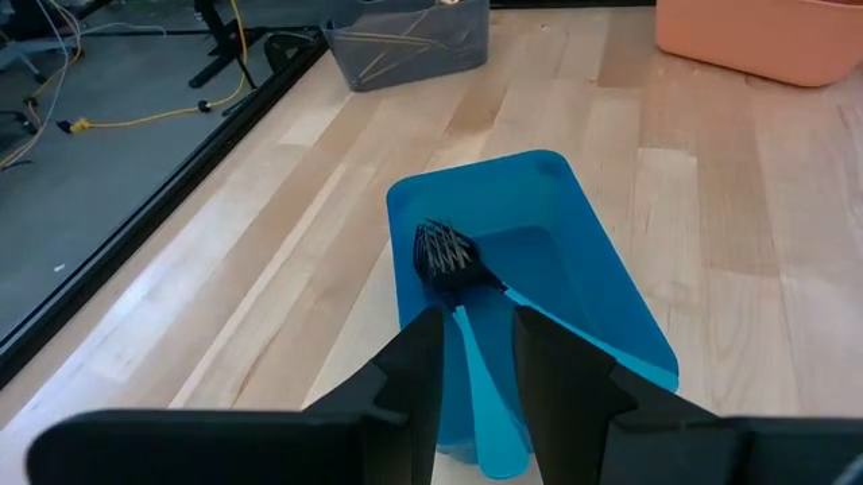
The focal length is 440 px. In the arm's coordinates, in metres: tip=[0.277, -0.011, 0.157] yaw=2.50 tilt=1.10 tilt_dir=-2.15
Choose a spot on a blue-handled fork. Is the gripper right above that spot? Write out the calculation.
Blue-handled fork: at (445, 253)
Spot straight below the gripper: below the picture
Error right in the picture ≈ -0.020 m
Error up in the picture ≈ 0.150 m
Picture right, in the arm's axes = (cos(yaw), sin(yaw)) = (cos(2.50), sin(2.50)) = (-0.801, 0.598)
Picture up, in the arm's axes = (-sin(yaw), cos(yaw)) = (-0.598, -0.801)
Move = error right × picture right + error up × picture up = -0.020 × (-0.801, 0.598) + 0.150 × (-0.598, -0.801) = (-0.074, -0.132) m
Goal = tip + move = (0.277, -0.011) + (-0.074, -0.132) = (0.203, -0.143) m
Distance to move = √((-0.074)² + (-0.132)²) = 0.151 m
Lined up (within 0.02 m)? 0.151 ≥ 0.02, so no
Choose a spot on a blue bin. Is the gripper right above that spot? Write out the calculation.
Blue bin: at (592, 270)
Spot straight below the gripper: below the picture
Error right in the picture ≈ 0.075 m
Error up in the picture ≈ 0.120 m
Picture right, in the arm's axes = (cos(yaw), sin(yaw)) = (cos(2.50), sin(2.50)) = (-0.801, 0.598)
Picture up, in the arm's axes = (-sin(yaw), cos(yaw)) = (-0.598, -0.801)
Move = error right × picture right + error up × picture up = 0.075 × (-0.801, 0.598) + 0.120 × (-0.598, -0.801) = (-0.132, -0.051) m
Goal = tip + move = (0.277, -0.011) + (-0.132, -0.051) = (0.145, -0.062) m
Distance to move = √((-0.132)² + (-0.051)²) = 0.142 m
Lined up (within 0.02 m)? 0.142 ≥ 0.02, so no
